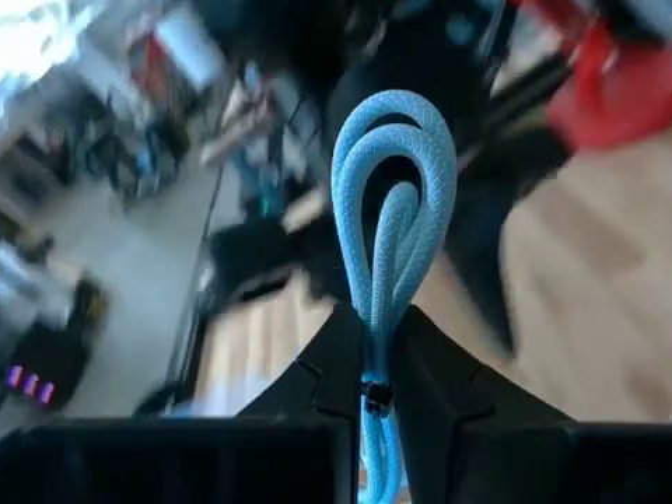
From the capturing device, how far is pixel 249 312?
712 millimetres

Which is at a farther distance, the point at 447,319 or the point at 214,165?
the point at 214,165

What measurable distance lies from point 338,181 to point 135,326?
147.47 inches

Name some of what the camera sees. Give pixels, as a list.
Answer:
- pale blue coiled cable [392, 167]
- dark tie band [373, 396]

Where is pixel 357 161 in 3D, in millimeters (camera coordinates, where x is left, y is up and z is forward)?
(-4, 17, 88)

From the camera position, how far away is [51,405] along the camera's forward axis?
3216 millimetres

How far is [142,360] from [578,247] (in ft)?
10.128

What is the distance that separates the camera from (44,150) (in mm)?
4457

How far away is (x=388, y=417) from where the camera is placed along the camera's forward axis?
0.105m

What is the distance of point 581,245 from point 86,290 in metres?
4.340

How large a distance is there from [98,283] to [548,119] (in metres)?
4.755

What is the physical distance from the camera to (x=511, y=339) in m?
0.209

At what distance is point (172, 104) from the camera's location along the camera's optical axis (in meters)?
4.744

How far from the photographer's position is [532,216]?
480 mm

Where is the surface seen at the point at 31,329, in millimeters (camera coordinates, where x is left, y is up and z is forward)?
(2225, -568, 3279)

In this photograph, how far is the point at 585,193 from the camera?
45.4 cm

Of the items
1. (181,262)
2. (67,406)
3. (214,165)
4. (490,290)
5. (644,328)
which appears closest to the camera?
(490,290)
